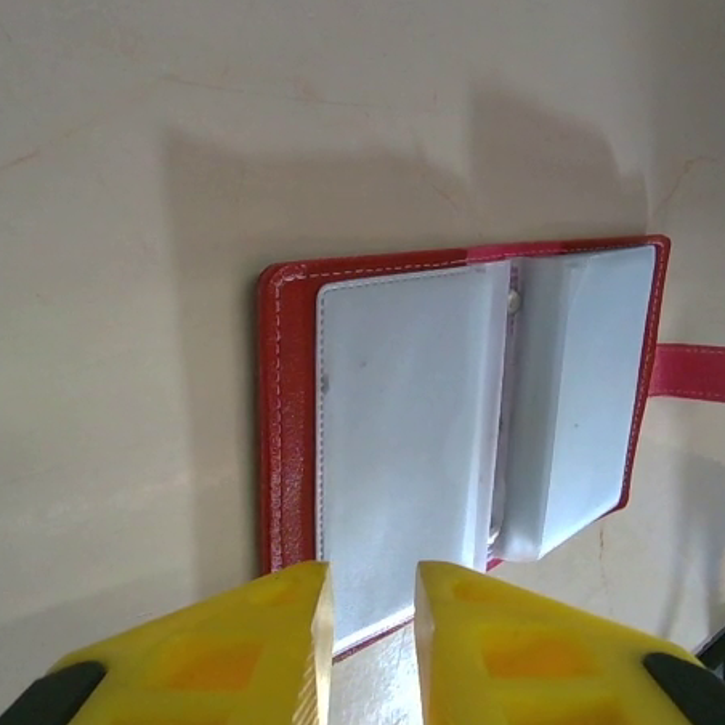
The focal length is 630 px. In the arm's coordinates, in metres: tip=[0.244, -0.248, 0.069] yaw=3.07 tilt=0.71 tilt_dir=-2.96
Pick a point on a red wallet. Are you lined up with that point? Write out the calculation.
Red wallet: at (453, 395)
Spot straight below the gripper: (215, 474)
Error right in the picture ≈ 0.061 m
Error up in the picture ≈ 0.005 m
Picture right, in the arm's axes = (cos(yaw), sin(yaw)) = (cos(3.07), sin(3.07)) = (-0.997, 0.072)
Picture up, in the arm's axes = (-sin(yaw), cos(yaw)) = (-0.072, -0.997)
Move = error right × picture right + error up × picture up = 0.061 × (-0.997, 0.072) + 0.005 × (-0.072, -0.997) = (-0.061, -0.001) m
Goal = tip + move = (0.244, -0.248) + (-0.061, -0.001) = (0.183, -0.249) m
Length of the move = √((-0.061)² + (-0.001)²) = 0.061 m
Lined up (within 0.02 m)? 0.061 ≥ 0.02, so no
